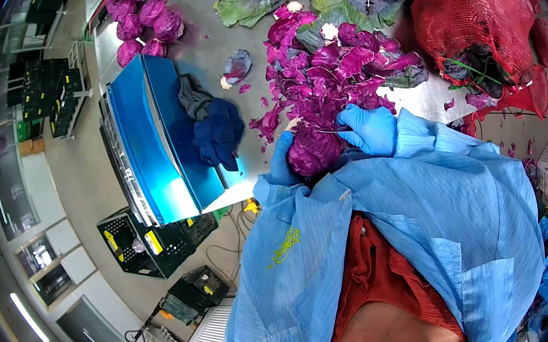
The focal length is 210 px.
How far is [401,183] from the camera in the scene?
0.724 ft

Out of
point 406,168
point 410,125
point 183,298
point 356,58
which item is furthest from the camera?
point 183,298

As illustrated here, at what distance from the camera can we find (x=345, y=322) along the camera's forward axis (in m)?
0.138

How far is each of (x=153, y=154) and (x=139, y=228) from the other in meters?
0.447

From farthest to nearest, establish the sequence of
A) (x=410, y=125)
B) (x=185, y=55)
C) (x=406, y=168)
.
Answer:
(x=185, y=55), (x=410, y=125), (x=406, y=168)

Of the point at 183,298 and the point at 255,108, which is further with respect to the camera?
the point at 183,298

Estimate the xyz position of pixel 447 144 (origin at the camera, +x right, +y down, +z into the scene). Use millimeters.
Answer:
(278, -41, 245)

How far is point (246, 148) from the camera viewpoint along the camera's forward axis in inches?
24.16

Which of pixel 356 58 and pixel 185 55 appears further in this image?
pixel 185 55

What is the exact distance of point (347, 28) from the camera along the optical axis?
0.389 metres

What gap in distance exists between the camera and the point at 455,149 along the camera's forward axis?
0.236 m

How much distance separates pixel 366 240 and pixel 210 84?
1.883ft

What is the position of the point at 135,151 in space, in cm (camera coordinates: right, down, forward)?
(-40.4, -5.4, 50.5)

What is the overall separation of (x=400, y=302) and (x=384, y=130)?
241 millimetres

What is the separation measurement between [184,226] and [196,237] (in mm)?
113

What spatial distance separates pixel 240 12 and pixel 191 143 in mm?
412

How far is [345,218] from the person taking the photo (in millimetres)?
202

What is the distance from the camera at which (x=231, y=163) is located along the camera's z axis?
0.599 m

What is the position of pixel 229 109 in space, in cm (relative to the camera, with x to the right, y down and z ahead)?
(-12.1, -16.7, 53.9)

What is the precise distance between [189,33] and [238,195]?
22.18 inches

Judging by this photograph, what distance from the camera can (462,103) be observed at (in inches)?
14.79

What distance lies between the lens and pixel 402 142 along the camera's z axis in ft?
0.863

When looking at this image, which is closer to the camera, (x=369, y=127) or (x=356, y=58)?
(x=369, y=127)
